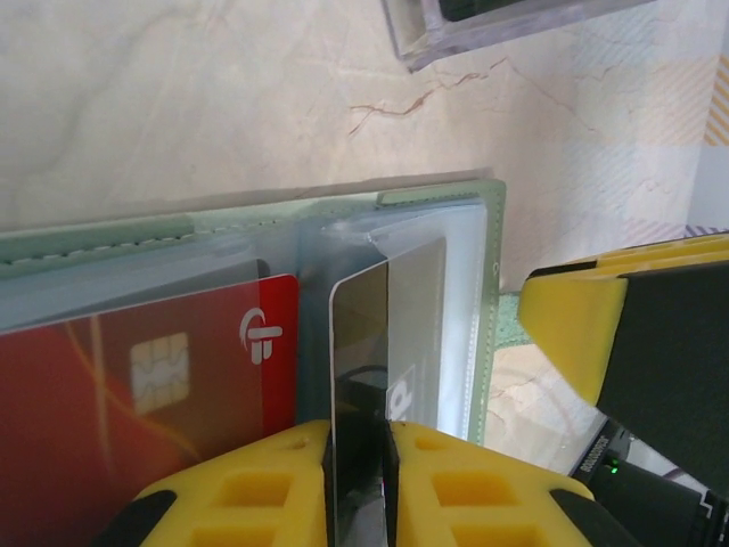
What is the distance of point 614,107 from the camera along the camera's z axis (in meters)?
0.21

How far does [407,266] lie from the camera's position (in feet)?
0.34

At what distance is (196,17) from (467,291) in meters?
0.10

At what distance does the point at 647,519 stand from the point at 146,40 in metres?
0.37

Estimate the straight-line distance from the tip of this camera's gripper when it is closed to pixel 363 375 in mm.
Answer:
16

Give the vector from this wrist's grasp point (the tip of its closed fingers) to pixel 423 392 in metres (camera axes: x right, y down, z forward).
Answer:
(0.017, -0.003, 0.030)

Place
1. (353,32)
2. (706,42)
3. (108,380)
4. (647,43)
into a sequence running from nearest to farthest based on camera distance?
1. (108,380)
2. (353,32)
3. (647,43)
4. (706,42)

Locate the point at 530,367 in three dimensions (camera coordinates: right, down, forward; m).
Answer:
(0.079, 0.042, 0.203)

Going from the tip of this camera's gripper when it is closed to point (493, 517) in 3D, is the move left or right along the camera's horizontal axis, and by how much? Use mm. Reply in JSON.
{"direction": "right", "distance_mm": 17}

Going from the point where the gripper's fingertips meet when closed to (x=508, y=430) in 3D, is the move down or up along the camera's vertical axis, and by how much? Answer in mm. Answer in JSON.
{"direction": "down", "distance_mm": 35}

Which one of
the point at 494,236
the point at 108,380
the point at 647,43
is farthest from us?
the point at 647,43

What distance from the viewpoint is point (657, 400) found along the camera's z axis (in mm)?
107

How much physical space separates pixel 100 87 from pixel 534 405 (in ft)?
0.72

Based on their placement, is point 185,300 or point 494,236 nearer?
point 185,300

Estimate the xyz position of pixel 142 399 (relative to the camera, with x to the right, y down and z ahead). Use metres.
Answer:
(-0.031, 0.018, 0.064)

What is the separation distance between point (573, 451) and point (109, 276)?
0.32 meters

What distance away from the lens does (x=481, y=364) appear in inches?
6.15

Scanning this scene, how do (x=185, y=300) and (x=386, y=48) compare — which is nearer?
(x=185, y=300)

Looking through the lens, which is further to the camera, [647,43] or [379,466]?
[647,43]

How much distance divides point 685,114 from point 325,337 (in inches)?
15.07

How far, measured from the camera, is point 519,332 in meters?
0.17

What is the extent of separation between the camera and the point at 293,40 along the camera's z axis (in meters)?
0.08

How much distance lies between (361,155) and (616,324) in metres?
0.08

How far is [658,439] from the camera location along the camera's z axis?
0.11 meters

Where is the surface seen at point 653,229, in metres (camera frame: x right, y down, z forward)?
(0.224, -0.034, 0.336)

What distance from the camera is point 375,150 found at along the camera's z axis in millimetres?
101

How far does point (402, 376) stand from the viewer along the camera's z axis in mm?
110
